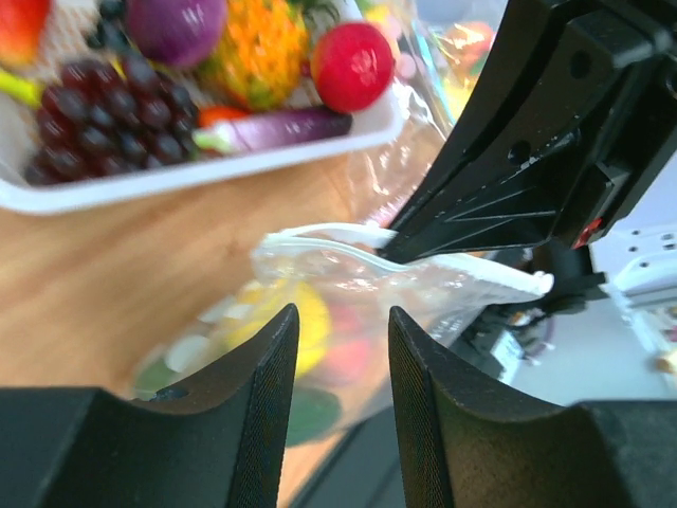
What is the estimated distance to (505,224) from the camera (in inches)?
7.57

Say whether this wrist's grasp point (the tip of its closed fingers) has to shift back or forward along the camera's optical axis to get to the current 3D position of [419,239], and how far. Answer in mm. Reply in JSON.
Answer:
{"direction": "forward", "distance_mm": 32}

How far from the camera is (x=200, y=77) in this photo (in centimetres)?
38.1

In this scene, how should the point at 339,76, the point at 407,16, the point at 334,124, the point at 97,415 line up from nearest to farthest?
the point at 97,415
the point at 339,76
the point at 334,124
the point at 407,16

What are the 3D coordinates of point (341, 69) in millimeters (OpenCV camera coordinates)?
(-4, -159, 347)

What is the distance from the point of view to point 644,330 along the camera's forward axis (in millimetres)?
777

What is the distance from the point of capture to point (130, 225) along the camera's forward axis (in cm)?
34.5

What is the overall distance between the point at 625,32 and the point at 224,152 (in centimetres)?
29.2

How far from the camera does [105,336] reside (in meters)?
0.314

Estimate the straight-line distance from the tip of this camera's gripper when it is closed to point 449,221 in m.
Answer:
0.063

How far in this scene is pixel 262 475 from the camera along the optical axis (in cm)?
8.5

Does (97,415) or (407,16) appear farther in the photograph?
(407,16)

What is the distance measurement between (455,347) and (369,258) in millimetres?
354

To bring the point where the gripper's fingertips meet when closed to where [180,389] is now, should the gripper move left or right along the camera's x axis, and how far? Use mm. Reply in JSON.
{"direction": "left", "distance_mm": 29}

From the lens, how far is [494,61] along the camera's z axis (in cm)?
14.9

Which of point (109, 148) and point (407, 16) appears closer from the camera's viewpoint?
point (109, 148)

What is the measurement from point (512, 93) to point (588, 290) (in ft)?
1.175

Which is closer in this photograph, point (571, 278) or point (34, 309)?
point (34, 309)

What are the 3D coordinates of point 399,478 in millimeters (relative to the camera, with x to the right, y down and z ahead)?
(54, 221, 409)

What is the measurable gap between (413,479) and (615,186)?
128 millimetres

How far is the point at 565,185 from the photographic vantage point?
0.528 feet

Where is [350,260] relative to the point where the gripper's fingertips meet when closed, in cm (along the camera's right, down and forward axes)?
(0.3, -1.9, 3.7)

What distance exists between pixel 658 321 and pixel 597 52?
918 mm

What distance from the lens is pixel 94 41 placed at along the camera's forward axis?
1.092ft

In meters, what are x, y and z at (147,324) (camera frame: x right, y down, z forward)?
(-0.160, 0.054, 0.332)

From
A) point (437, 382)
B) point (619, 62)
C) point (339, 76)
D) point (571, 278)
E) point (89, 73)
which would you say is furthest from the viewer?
point (571, 278)

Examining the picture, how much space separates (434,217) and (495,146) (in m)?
0.037
